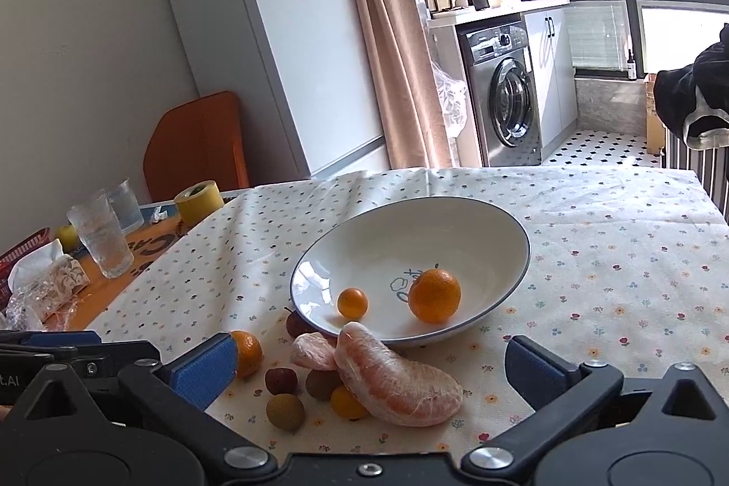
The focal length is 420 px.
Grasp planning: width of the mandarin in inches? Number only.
1.6

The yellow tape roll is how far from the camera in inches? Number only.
25.5

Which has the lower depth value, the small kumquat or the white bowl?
small kumquat

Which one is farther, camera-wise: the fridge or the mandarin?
fridge

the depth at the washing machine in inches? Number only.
70.8

